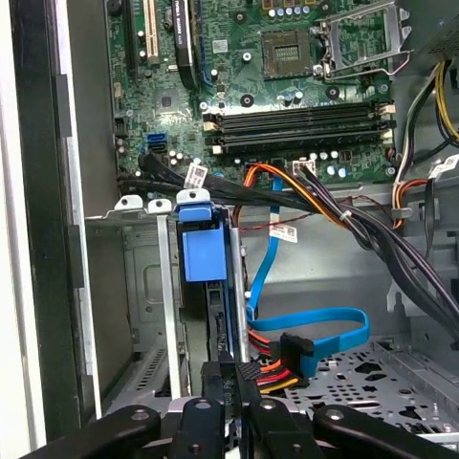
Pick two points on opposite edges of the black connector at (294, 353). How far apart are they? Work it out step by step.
Actual size ≈ 1.5 cm
Edge pixels: (290, 370), (299, 336)
Size in pixels = √((299 − 290)² + (370 − 336)²) = 35 px
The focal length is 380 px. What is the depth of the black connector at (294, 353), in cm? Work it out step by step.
Depth = focal length × actual size / size in pixels = 380 × 1.5 / 35 = 16.3 cm
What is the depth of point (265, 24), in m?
0.337
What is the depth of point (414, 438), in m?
0.099
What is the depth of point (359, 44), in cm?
33.1
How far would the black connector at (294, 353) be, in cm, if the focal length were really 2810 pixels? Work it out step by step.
Depth = focal length × actual size / size in pixels = 2810 × 1.5 / 35 = 120.4 cm
